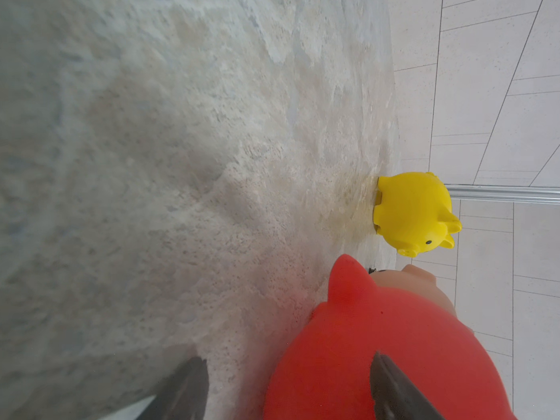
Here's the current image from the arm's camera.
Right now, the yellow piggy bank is 316 mm from the gripper tips.
